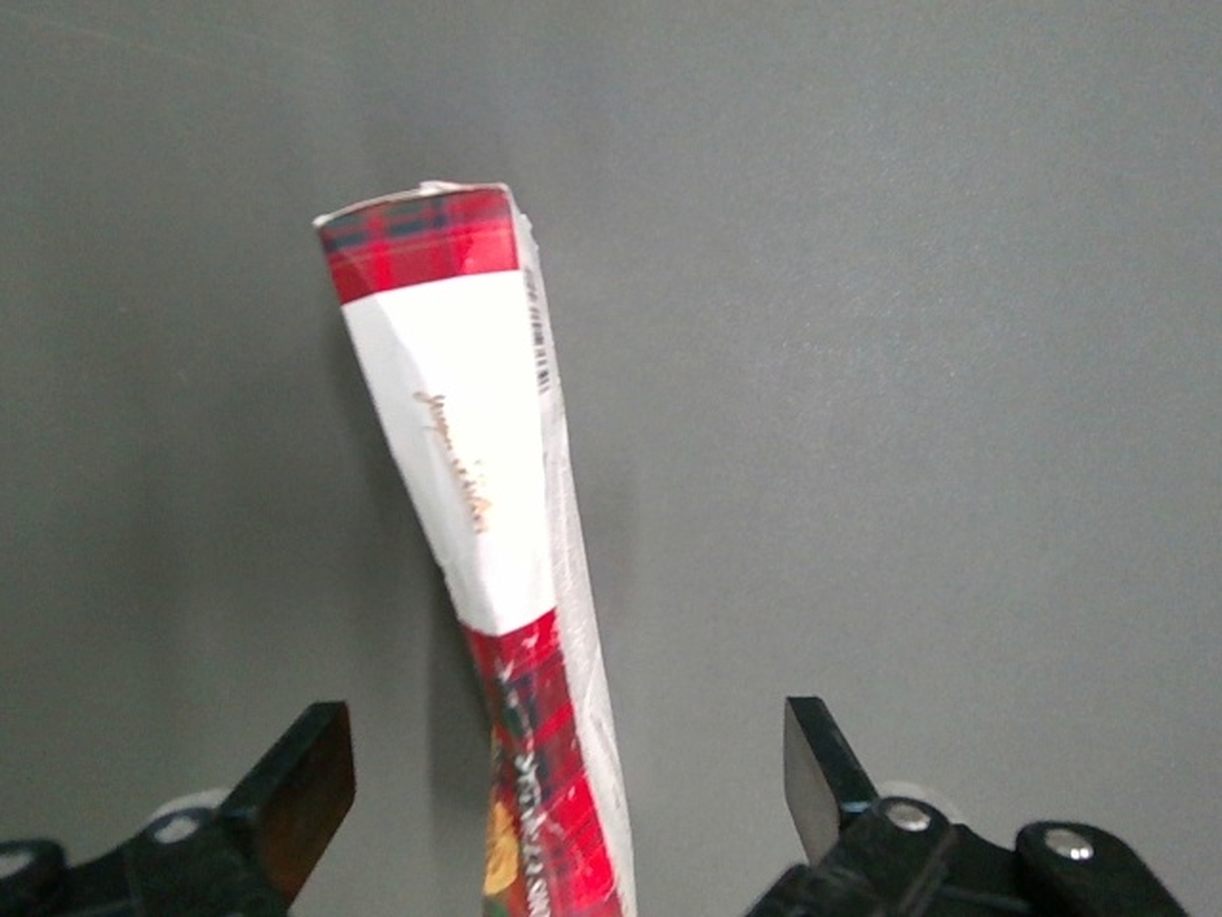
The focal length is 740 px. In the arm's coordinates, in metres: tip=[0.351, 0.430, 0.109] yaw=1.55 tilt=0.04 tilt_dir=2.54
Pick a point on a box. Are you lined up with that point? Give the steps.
Box: pixel (487, 554)
Going straight down, the gripper lands at: (562, 700)
Error right in the image ≈ -0.015 m
Error up in the image ≈ 0.035 m
Image right, in the arm's axes = (cos(yaw), sin(yaw)) = (cos(1.55), sin(1.55)) = (0.021, 1.000)
Image up, in the arm's axes = (-sin(yaw), cos(yaw)) = (-1.000, 0.021)
Move = error right × image right + error up × image up = -0.015 × (0.021, 1.000) + 0.035 × (-1.000, 0.021) = (-0.035, -0.014) m
Target = tip + move = (0.351, 0.430) + (-0.035, -0.014) = (0.316, 0.416) m
Distance to move = √((-0.035)² + (-0.014)²) = 0.038 m
Lined up (within 0.02 m)? 0.038 ≥ 0.02, so no
